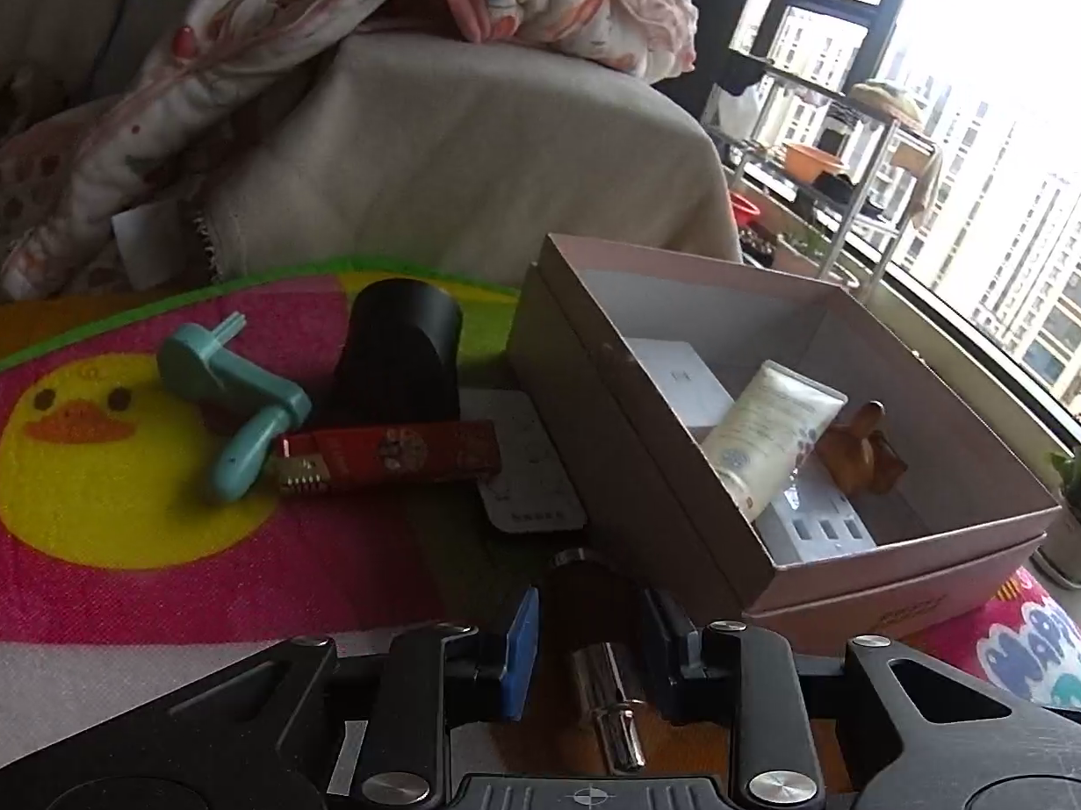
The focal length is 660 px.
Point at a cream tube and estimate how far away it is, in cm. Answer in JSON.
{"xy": [783, 412], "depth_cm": 28.1}
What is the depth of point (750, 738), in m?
0.070
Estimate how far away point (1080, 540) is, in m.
1.289
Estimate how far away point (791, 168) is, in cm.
218.8
